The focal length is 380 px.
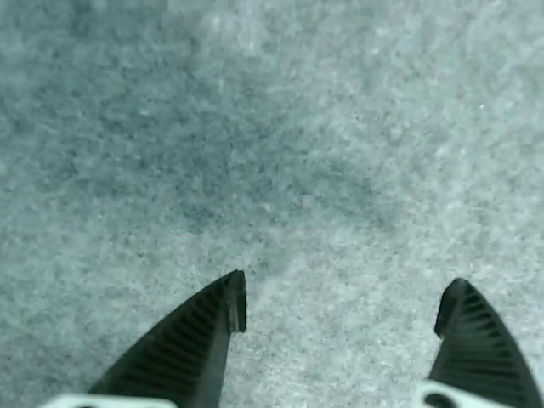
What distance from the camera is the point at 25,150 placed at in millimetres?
134

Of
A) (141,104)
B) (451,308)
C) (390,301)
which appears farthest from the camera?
(390,301)

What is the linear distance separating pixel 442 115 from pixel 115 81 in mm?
115

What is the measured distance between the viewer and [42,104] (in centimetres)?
13.1

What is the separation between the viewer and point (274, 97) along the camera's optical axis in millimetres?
133

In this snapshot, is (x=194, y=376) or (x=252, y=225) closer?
(x=194, y=376)

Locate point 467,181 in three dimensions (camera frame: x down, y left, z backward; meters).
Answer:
(-0.009, -0.069, -0.144)

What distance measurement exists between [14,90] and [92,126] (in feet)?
0.090

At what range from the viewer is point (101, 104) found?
0.131 m

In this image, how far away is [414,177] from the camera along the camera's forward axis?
14.2 cm

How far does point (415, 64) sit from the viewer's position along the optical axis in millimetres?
134

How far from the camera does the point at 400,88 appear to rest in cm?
13.5

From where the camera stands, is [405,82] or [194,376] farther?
[405,82]

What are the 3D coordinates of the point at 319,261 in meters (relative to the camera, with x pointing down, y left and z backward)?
(0.022, -0.014, -0.147)

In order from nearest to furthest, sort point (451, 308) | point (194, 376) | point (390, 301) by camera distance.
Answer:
point (194, 376)
point (451, 308)
point (390, 301)

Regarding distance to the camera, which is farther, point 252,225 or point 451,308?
point 252,225

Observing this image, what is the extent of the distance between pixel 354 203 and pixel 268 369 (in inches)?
3.00

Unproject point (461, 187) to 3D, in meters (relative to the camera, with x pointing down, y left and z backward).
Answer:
(-0.006, -0.067, -0.144)

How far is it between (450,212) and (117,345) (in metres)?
0.139

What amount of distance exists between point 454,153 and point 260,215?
7.5cm

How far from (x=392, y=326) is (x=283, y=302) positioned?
46 millimetres

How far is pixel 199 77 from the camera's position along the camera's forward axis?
13.1 cm

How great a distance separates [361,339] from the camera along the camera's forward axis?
0.511ft
